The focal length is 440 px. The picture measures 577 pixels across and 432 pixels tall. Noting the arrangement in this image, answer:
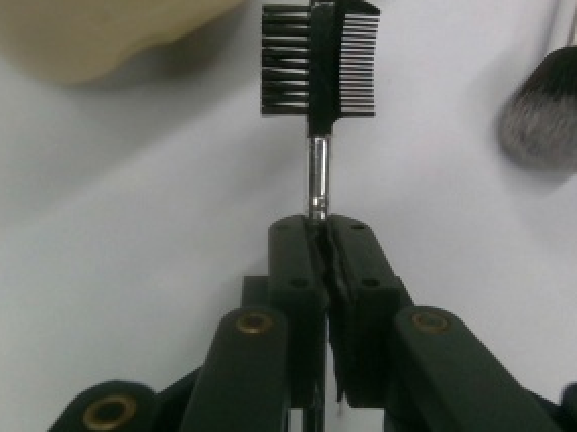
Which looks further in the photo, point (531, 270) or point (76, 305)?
point (531, 270)

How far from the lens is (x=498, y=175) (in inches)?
6.02

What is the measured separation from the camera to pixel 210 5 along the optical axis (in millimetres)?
127

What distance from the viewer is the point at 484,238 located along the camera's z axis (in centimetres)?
15.0

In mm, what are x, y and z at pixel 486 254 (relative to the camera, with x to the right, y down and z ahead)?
(67, 13, 150)

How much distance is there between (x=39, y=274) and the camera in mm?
123

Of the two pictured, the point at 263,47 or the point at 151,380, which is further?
the point at 151,380

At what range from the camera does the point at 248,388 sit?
5.6cm

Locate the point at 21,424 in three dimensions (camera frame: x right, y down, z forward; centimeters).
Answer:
(-7.5, 5.9, 11.9)

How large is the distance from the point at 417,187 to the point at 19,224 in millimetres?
122

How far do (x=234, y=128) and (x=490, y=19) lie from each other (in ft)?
0.324

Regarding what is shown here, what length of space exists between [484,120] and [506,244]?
43 millimetres

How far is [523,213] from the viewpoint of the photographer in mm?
154

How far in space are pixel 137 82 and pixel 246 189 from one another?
4.6cm

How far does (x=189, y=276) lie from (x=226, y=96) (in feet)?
0.186

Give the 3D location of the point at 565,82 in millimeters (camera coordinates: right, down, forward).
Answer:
(83, -40, 135)

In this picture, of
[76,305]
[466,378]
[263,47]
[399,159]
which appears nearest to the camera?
[466,378]

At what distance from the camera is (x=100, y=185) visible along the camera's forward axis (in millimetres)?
128

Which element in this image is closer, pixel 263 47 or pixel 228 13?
pixel 263 47

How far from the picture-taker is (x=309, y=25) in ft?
0.259

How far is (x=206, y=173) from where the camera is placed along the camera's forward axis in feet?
0.439

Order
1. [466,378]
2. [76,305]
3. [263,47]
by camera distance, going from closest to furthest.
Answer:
1. [466,378]
2. [263,47]
3. [76,305]

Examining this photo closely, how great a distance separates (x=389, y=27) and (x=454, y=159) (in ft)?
0.161
